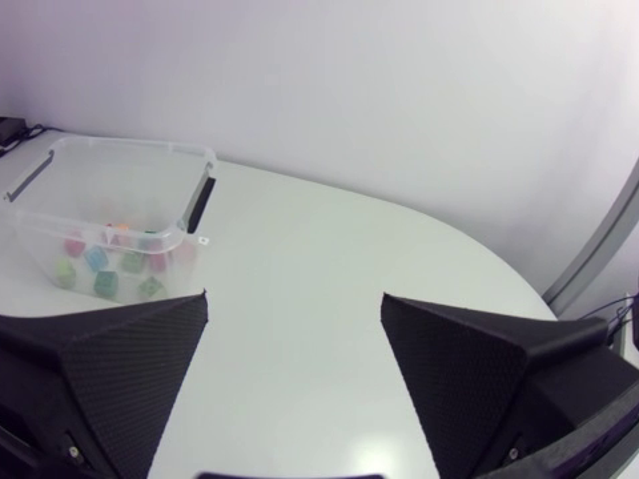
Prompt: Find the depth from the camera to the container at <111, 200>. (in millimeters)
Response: 399mm.

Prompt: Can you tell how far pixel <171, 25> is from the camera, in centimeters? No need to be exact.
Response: 47cm.

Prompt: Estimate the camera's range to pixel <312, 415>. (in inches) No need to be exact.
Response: 13in.

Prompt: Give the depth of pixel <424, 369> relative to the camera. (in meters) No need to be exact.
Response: 0.08m.

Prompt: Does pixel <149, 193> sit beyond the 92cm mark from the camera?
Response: No.

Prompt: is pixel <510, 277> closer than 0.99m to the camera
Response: Yes.

